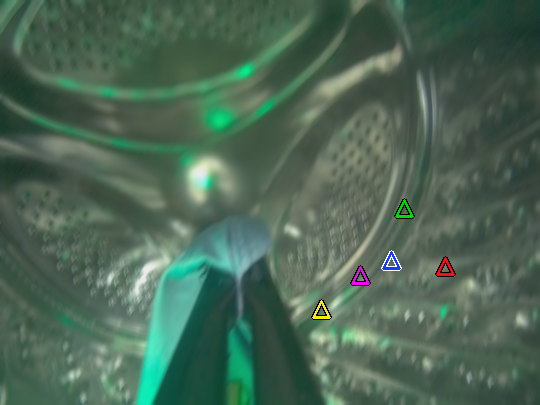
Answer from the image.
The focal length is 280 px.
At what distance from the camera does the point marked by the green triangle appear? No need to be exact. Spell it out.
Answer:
thirty-three centimetres
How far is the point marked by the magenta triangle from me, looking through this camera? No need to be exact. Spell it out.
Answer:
thirty-five centimetres
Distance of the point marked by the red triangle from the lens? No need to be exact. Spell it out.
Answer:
thirty-two centimetres
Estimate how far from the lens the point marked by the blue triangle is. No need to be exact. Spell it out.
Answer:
thirty-five centimetres
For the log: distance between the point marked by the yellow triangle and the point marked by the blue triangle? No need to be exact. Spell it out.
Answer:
eleven centimetres
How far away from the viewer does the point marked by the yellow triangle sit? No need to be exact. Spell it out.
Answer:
thirty-six centimetres
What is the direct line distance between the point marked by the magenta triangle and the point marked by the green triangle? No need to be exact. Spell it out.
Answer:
ten centimetres
